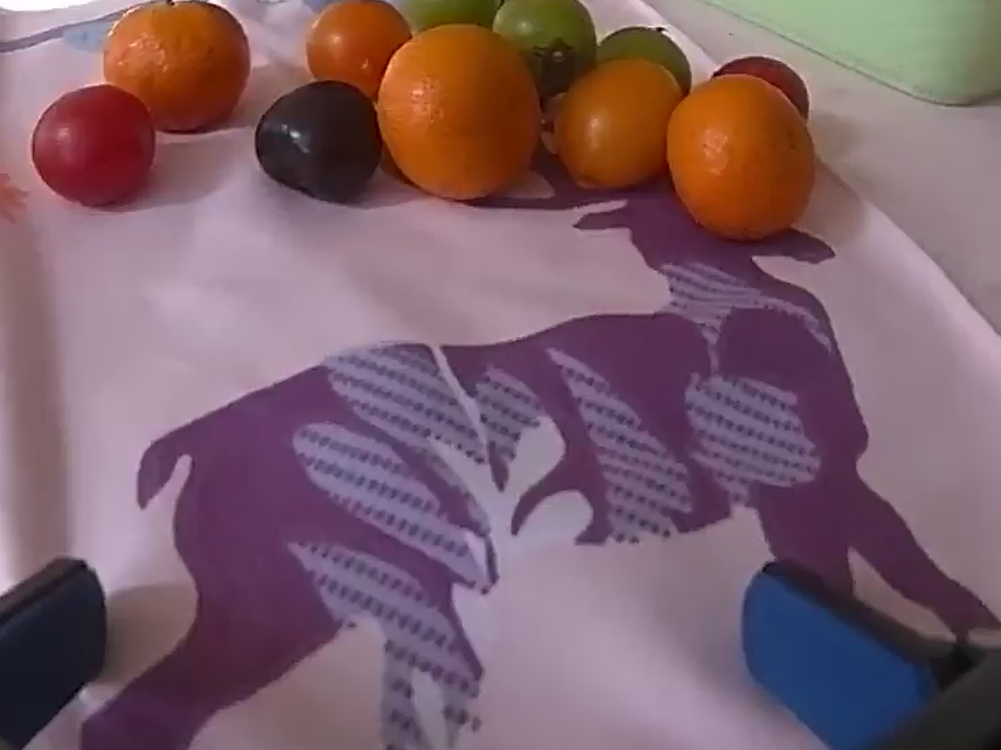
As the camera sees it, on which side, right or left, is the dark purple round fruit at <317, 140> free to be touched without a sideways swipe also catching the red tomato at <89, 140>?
right
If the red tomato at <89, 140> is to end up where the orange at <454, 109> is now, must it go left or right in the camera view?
right
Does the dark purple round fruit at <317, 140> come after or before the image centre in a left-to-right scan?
before
